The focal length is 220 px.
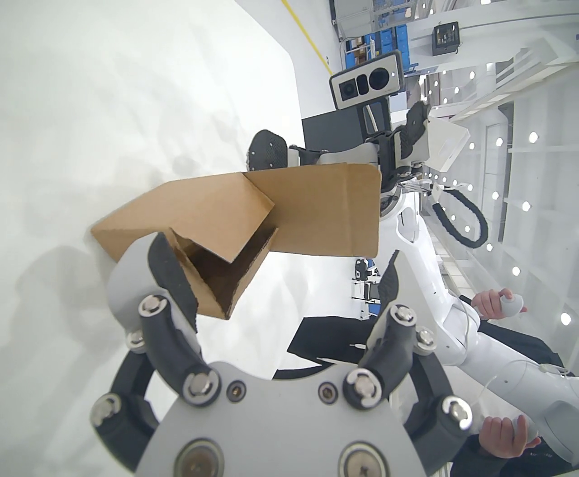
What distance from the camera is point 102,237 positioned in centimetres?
14.0

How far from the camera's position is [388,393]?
0.060m

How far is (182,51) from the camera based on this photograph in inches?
8.56

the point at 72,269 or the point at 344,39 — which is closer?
the point at 72,269

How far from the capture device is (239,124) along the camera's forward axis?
30.7 cm

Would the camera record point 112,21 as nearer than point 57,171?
No

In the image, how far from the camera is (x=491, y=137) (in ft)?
17.211

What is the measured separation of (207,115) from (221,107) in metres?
0.035

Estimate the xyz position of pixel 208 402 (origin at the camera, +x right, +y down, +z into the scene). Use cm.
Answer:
(-1.9, 4.1, 5.4)

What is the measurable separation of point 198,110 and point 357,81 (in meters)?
0.171

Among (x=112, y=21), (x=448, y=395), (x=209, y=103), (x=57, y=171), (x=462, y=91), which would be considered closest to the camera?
(x=448, y=395)

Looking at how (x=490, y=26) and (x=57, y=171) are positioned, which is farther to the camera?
(x=490, y=26)

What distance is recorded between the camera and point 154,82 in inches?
7.44

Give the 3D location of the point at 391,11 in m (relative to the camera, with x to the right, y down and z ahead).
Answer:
(2.384, -5.050, 4.292)

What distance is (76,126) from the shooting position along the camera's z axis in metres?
0.136

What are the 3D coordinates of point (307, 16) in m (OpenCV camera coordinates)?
(0.346, -3.144, 2.813)

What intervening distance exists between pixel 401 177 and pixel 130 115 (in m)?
0.224

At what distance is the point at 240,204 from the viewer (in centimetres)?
14.9

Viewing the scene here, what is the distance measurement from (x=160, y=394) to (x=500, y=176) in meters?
7.705

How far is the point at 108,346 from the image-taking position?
0.149 meters

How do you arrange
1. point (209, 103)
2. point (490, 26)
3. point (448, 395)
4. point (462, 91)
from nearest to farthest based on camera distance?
point (448, 395), point (209, 103), point (490, 26), point (462, 91)

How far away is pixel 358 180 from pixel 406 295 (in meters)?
0.078

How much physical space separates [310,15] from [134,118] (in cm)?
435.0
